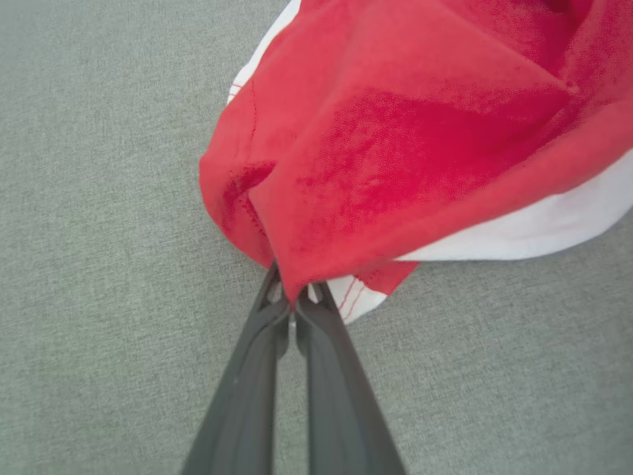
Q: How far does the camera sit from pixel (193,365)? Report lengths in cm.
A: Somewhere near 12.5 cm.
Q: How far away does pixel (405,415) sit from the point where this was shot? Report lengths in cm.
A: Looks like 12.4 cm.
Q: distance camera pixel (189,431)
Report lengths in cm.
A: Maybe 12.0 cm.
